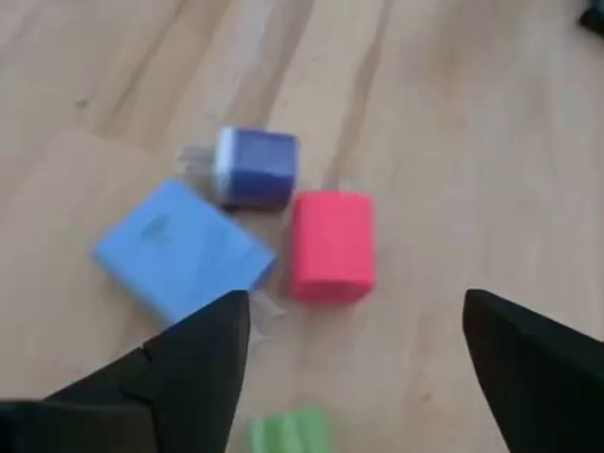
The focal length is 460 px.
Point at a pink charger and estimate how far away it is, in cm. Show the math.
Pixel: (332, 253)
Edge pixels: (332, 192), (332, 303)
Size in pixels = 303 - 192 = 111 px
True size ~ 4.7 cm
Distance = focal length * true size / size in pixels = 460 * 4.7 / 111 = 19.5 cm
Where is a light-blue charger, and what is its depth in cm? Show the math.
Pixel: (183, 256)
Edge pixels: (144, 302), (223, 214)
Size in pixels = sqrt((223 - 144)**2 + (302 - 214)**2) = 118 px
True size ~ 4.4 cm
Distance = focal length * true size / size in pixels = 460 * 4.4 / 118 = 17.2 cm
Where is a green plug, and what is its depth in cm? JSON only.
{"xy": [289, 436], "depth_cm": 15.3}
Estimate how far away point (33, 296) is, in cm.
18.1
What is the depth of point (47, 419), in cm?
3.8
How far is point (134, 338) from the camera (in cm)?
18.1
